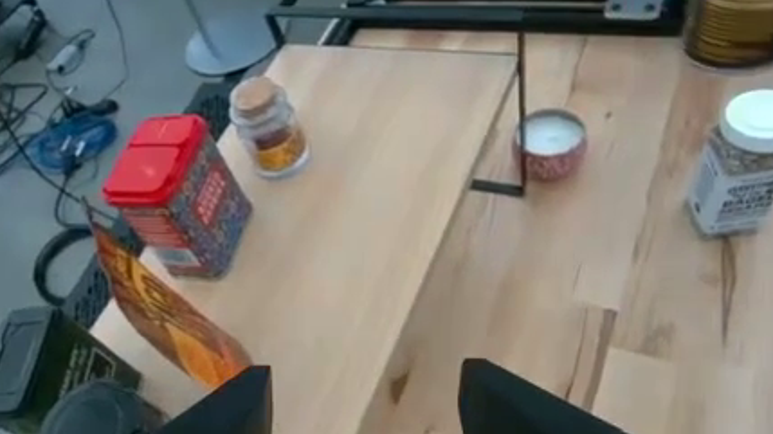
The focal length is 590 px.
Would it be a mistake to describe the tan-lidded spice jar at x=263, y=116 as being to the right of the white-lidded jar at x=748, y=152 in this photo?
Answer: yes
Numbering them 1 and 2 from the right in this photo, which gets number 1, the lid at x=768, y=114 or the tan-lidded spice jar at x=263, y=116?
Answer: the lid
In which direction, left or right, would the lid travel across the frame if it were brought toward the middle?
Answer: left
